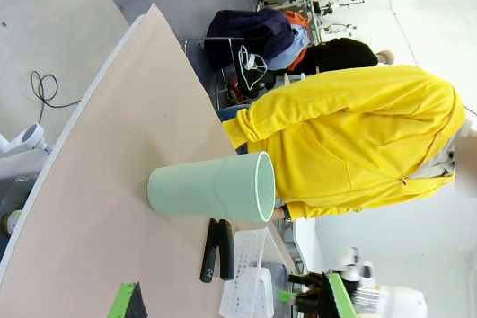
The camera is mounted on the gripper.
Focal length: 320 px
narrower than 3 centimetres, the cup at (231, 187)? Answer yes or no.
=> no
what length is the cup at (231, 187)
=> around 17.5 centimetres
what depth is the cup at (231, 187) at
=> around 37.8 centimetres
